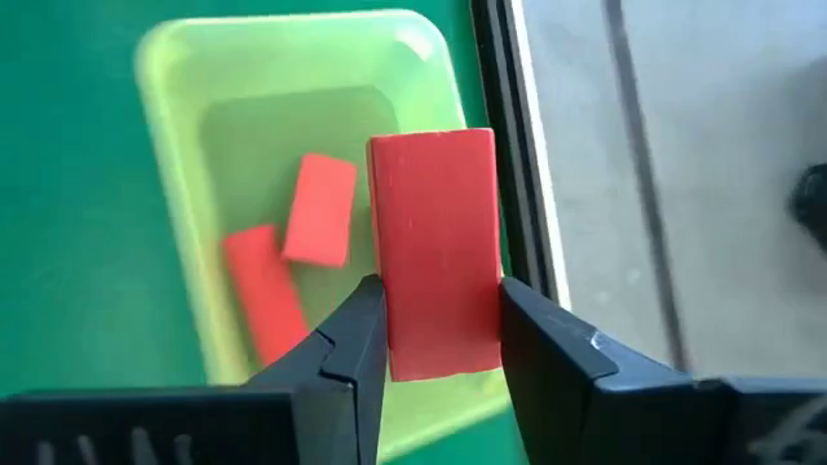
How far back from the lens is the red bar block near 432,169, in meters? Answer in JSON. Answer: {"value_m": 0.093}
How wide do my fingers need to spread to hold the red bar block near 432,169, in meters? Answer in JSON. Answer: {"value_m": 0.028}
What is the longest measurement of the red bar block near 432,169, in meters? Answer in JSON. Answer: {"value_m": 0.056}
